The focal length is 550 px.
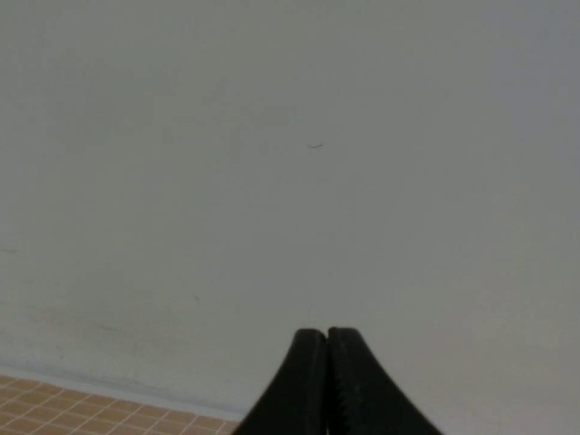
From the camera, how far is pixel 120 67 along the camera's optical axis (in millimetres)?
496

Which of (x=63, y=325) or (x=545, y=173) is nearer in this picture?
(x=545, y=173)

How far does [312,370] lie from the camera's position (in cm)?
9.4

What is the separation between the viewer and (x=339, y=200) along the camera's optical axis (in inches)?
18.89

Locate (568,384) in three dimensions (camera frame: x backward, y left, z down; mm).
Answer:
(-471, -244, 146)

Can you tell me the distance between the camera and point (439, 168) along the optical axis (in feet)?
1.50

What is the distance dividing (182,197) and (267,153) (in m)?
0.09

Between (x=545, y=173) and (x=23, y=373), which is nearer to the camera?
(x=545, y=173)

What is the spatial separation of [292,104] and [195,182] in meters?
0.11

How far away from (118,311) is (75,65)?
0.762ft

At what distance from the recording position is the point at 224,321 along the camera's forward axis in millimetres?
522

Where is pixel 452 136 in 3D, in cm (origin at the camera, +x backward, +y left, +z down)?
(-45.1, -13.5, -6.7)

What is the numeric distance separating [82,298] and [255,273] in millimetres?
178

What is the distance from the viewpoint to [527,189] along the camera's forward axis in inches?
17.60

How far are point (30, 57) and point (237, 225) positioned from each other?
0.789 feet

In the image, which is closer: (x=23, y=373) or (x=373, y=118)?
(x=373, y=118)

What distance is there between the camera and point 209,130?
0.49 meters

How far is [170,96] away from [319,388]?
17.24 inches

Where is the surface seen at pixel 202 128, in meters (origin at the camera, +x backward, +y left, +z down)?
(-0.492, 0.078, -0.079)

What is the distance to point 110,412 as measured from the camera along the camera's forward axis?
0.54 meters

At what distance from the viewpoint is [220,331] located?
0.53 meters
